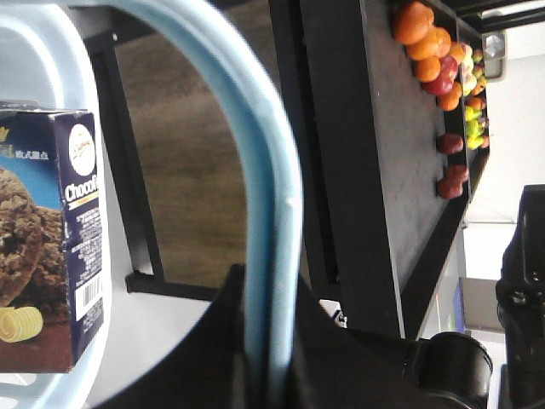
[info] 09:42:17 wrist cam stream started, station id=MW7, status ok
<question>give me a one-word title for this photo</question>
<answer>groceries</answer>
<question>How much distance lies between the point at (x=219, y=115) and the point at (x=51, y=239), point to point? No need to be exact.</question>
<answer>approximately 74 centimetres</answer>
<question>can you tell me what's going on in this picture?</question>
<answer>a boxed snack sits inside a light blue container, with a dark shelf of colorful fruit in the background.</answer>
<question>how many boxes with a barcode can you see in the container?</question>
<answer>just one</answer>
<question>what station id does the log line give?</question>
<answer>the station id is MW7.</answer>
